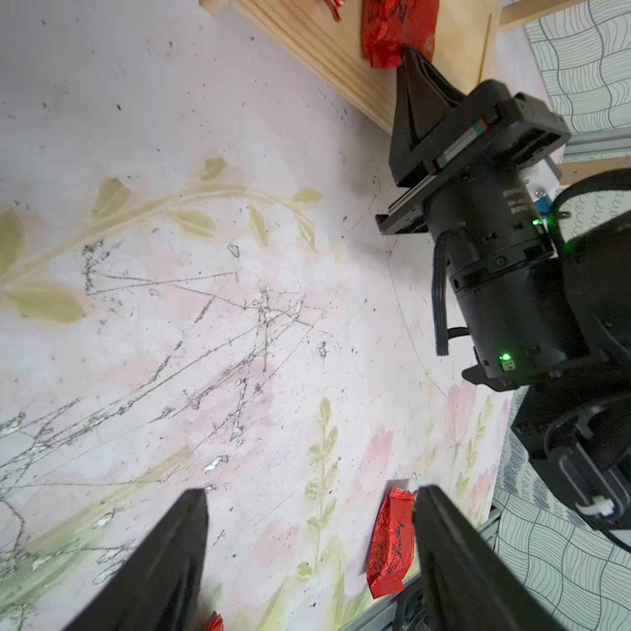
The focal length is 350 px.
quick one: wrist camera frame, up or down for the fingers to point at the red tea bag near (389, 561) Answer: down
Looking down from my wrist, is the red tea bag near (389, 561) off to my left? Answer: no
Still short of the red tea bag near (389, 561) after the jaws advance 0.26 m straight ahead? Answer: no
